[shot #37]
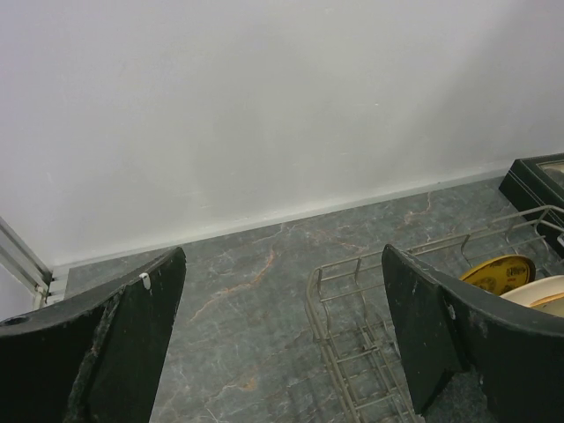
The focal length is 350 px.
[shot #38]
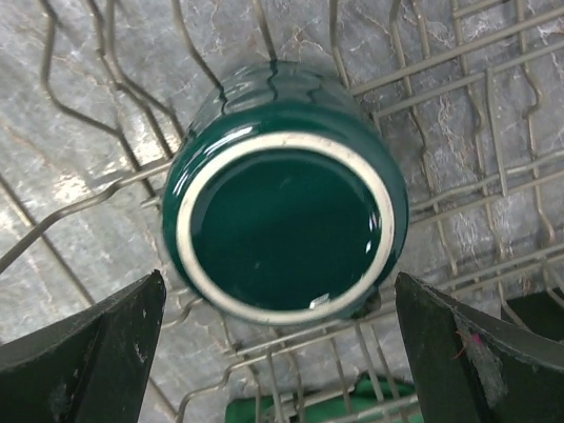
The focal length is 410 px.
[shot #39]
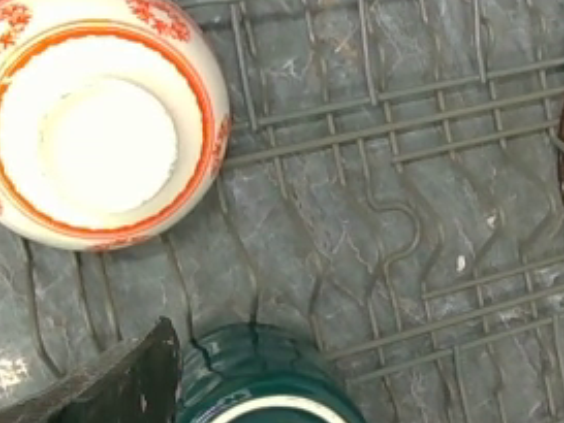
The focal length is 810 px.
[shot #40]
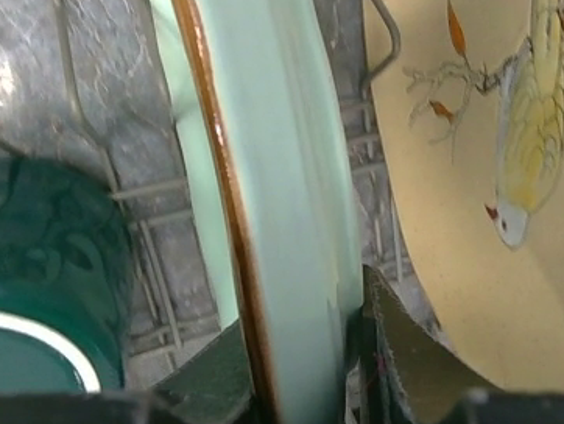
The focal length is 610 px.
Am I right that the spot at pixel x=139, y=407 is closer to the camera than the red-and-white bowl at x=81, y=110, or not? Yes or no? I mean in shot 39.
yes

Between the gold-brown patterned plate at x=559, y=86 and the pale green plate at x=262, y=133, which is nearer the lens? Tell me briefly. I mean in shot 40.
The pale green plate is in front.

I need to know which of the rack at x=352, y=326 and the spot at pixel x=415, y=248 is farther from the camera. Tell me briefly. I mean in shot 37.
the spot at pixel x=415, y=248

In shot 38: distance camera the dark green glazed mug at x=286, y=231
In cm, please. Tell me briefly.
The depth is 13.3cm.

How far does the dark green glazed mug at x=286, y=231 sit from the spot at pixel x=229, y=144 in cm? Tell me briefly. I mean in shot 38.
Around 3.4cm, point to point.

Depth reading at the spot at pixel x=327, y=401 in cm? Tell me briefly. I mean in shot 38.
27.7cm, roughly.

